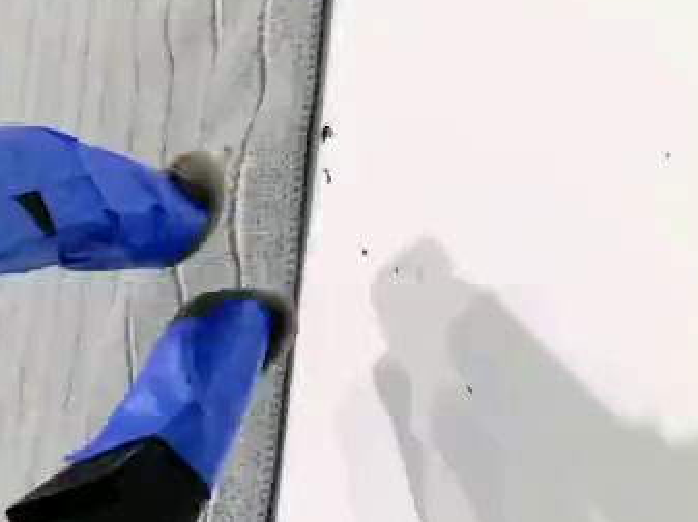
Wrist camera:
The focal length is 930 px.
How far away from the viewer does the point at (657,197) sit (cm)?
Somewhere near 11.4 cm.
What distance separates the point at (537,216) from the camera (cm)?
12.9 cm or so.
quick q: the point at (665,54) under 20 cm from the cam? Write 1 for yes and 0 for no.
1
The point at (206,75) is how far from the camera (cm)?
Its depth is about 21.7 cm.
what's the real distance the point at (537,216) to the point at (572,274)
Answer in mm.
My estimate is 11 mm.
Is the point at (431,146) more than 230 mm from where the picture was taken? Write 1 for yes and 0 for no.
0
